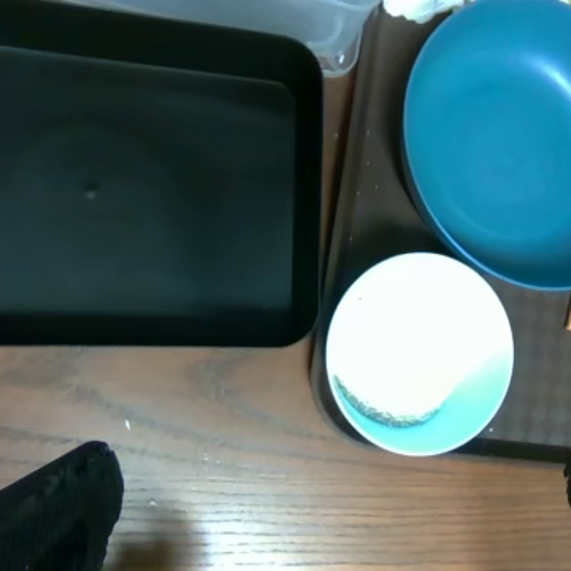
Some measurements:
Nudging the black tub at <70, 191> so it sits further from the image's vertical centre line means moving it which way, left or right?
left
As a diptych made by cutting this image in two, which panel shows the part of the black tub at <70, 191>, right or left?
left
